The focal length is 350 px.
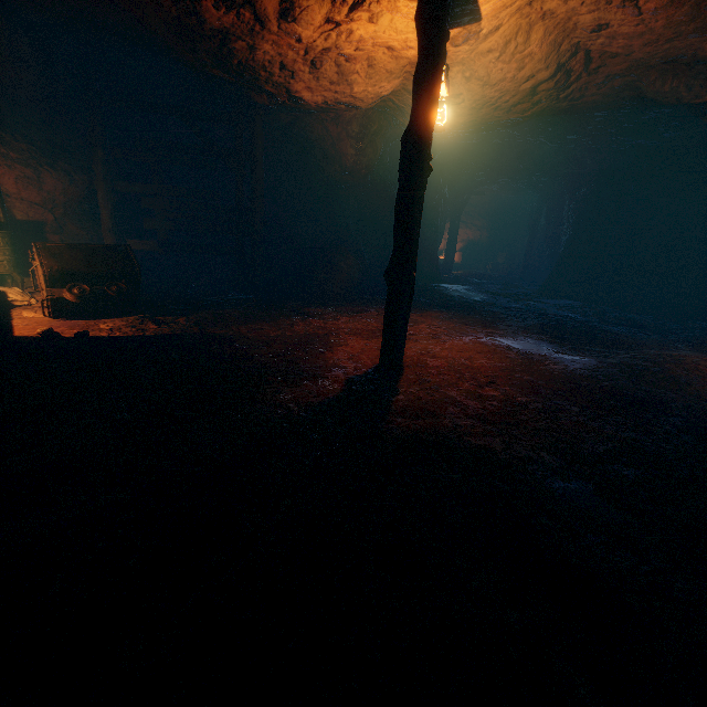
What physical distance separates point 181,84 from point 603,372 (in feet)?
35.4

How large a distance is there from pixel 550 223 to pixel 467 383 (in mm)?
15352

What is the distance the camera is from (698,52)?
5668 millimetres

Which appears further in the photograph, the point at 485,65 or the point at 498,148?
the point at 498,148

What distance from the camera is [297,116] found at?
356 inches

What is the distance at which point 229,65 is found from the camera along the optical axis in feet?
19.3

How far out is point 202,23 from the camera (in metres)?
4.74

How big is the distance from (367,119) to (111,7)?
5595 millimetres

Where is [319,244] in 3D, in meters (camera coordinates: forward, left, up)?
(11.54, 1.10, 3.55)

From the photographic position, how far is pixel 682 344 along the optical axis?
8555 millimetres

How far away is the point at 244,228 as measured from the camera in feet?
30.8

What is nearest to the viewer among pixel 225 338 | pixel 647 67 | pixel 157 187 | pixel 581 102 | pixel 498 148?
pixel 225 338

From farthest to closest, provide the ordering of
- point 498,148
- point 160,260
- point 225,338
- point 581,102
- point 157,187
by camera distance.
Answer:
point 498,148, point 160,260, point 157,187, point 581,102, point 225,338

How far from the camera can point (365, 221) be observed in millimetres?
12781

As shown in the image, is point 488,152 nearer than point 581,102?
No

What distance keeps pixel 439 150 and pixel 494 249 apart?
11807 mm

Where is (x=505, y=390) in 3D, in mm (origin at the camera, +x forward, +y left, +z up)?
(4961, -2132, -519)

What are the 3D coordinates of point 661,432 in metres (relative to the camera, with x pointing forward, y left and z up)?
(4.08, -3.55, -0.91)

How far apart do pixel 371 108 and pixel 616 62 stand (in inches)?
203

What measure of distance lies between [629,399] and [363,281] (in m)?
8.17

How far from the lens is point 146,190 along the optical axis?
8.64 metres

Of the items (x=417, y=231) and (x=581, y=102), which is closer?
(x=417, y=231)

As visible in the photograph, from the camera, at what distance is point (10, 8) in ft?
20.9
